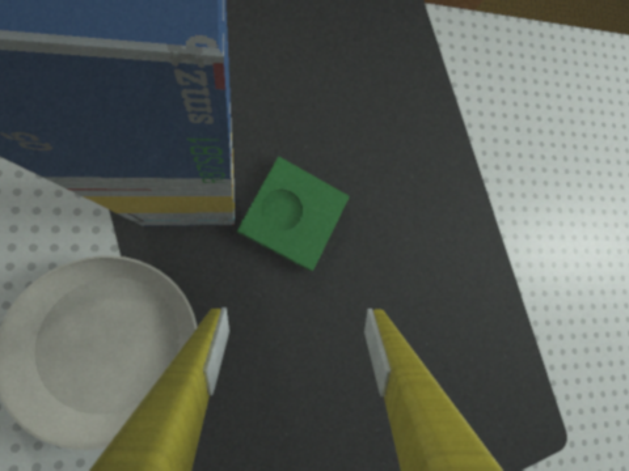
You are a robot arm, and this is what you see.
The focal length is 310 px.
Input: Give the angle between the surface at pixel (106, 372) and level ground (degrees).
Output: 0
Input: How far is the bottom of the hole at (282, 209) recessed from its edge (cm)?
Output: 0.4
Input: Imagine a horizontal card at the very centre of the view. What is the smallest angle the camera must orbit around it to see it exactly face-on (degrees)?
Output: 15
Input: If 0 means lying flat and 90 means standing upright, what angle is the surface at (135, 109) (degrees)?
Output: 90
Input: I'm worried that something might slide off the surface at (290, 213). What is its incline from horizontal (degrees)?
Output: 0
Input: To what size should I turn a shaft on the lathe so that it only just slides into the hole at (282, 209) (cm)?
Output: 3.3
